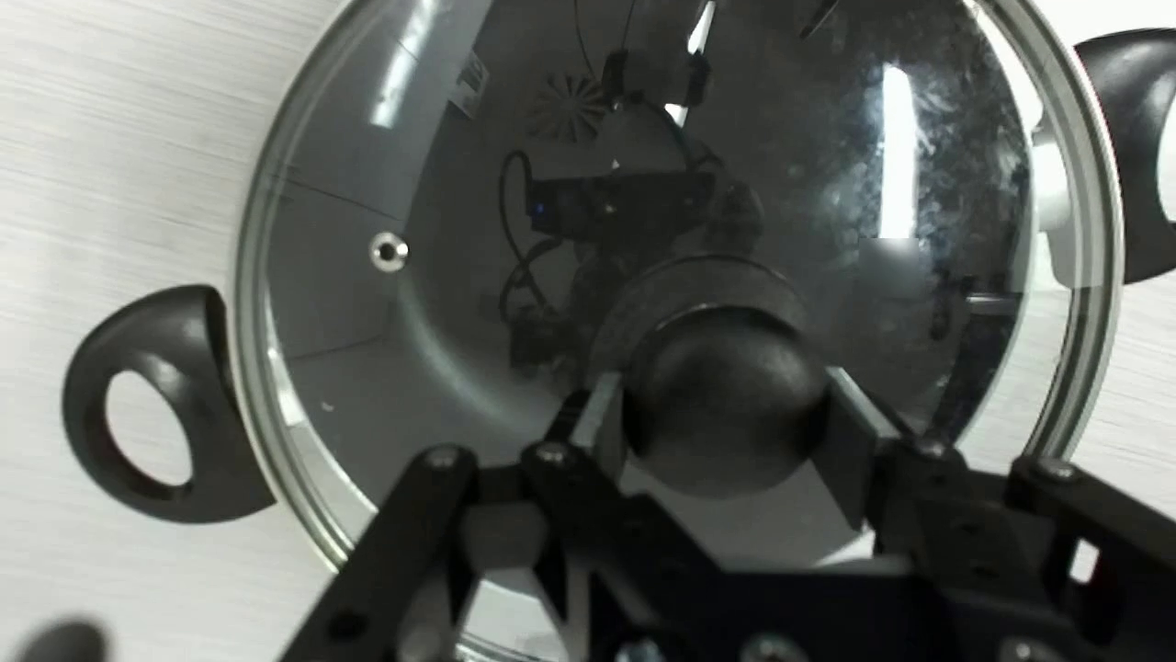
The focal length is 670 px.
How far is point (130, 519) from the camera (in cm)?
35.6
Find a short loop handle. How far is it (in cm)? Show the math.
Position in the image: (216, 451)
Opposite edges: (127, 304), (184, 523)
Apparent size = sqrt((184 - 127)^2 + (523 - 304)^2) = 226 px
Actual size: about 7.9 cm
Distance = focal length * actual size / apparent size = 670 * 7.9 / 226 = 23.4 cm
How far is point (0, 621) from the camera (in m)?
0.370
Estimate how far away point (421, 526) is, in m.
0.100
